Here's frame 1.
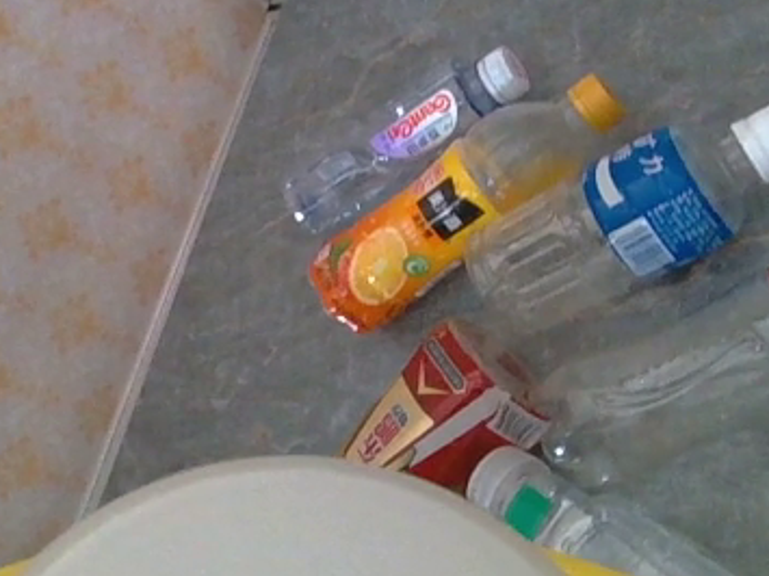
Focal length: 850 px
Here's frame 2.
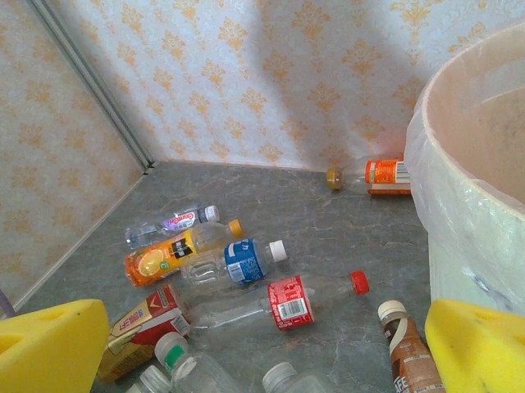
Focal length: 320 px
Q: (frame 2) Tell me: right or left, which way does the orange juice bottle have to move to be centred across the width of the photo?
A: Right.
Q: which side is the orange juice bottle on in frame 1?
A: Right.
